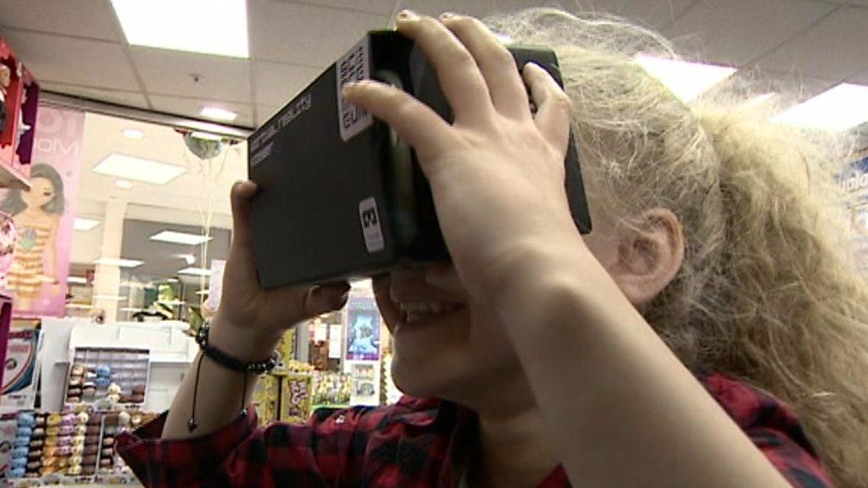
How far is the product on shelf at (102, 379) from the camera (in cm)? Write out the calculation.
Edge pixels: (68, 376), (149, 376)
Physical span ≈ 27.7 cm
Span in the image = 149 - 68 = 81 px
Focal length ≈ 730 px
Distance = focal length * physical span / span in the image = 730 * 27.7 / 81 = 249.6 cm
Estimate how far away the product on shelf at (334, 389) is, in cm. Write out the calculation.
Edge pixels: (311, 389), (351, 389)
Physical span ≈ 16.2 cm
Span in the image = 351 - 311 = 40 px
Distance = focal length * physical span / span in the image = 730 * 16.2 / 40 = 295.6 cm
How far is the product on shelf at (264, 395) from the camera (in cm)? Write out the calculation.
Edge pixels: (266, 374), (265, 424)
Physical span ≈ 18.4 cm
Span in the image = sqrt((266 - 265)^2 + (424 - 374)^2) = 50 px
Distance = focal length * physical span / span in the image = 730 * 18.4 / 50 = 268.6 cm
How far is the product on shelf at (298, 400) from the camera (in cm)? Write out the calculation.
Edge pixels: (296, 374), (297, 421)
Physical span ≈ 17.2 cm
Span in the image = sqrt((297 - 296)^2 + (421 - 374)^2) = 47 px
Distance = focal length * physical span / span in the image = 730 * 17.2 / 47 = 267.1 cm
